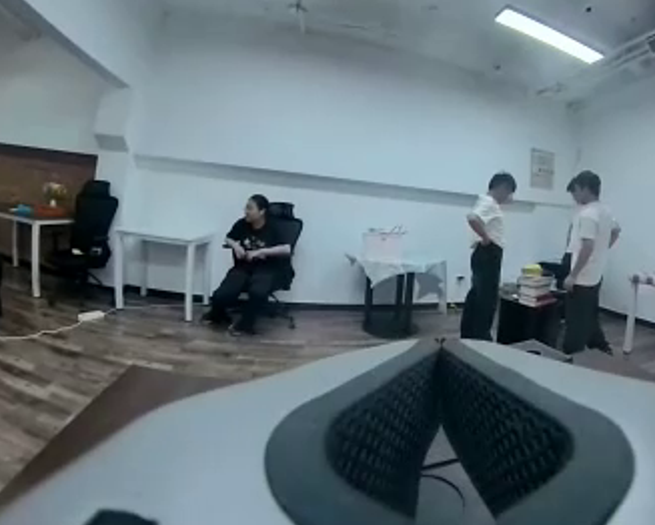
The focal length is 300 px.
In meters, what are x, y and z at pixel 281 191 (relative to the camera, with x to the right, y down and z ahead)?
(-0.555, -0.806, 3.593)

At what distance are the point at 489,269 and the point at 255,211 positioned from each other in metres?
2.205

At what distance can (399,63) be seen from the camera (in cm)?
321.6

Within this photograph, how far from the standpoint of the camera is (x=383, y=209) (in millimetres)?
3651

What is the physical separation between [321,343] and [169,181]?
8.165 feet

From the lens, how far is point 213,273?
3.741 meters

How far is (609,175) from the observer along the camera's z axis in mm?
2886

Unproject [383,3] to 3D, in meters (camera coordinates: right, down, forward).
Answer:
(0.417, -2.833, 2.559)

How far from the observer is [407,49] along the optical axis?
122.79 inches

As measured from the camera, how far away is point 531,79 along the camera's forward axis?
9.981ft

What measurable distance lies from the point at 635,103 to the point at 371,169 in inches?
151.25

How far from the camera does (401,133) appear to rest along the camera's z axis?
341.4 centimetres

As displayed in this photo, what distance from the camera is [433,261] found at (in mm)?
2832

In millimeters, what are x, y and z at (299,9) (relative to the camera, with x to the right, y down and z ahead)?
(-459, -2399, 2411)

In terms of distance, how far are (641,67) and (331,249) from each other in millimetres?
4842

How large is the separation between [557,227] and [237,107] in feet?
15.739

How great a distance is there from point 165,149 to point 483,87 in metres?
4.163

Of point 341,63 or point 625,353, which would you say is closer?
point 625,353

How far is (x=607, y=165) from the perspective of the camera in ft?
9.499

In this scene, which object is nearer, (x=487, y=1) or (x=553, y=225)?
(x=487, y=1)
